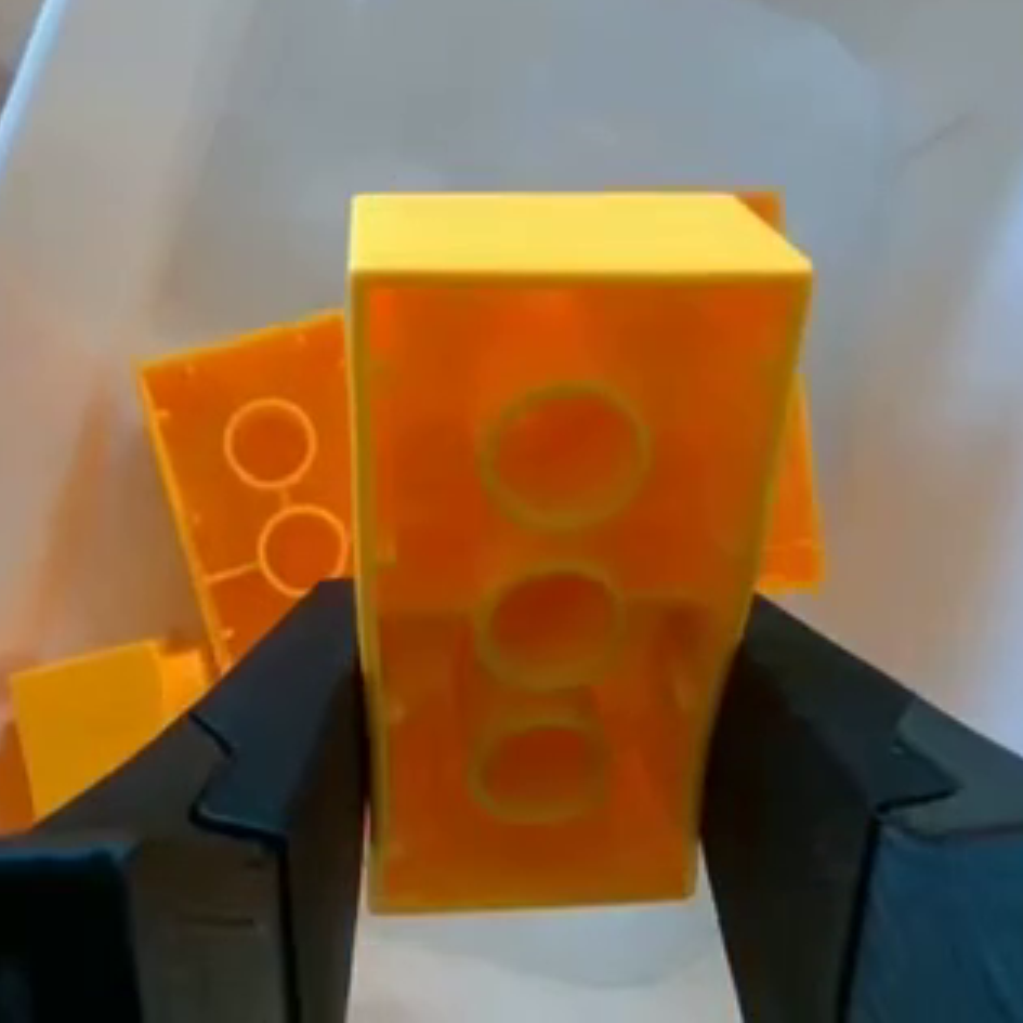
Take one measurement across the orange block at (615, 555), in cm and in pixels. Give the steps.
Physical size ≈ 3.1 cm
Opposite edges: (355, 555), (764, 555)
Size in the image = 764 - 355 = 409 px
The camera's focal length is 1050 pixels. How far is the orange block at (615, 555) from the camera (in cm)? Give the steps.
Distance = focal length * physical size / size in the image = 1050 * 3.1 / 409 = 8.0 cm
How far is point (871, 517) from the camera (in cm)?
19.4
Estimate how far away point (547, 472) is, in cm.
7.6
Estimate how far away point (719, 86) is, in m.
0.199
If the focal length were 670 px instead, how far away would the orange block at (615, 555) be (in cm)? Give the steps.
Distance = focal length * physical size / size in the image = 670 * 3.1 / 409 = 5.1 cm
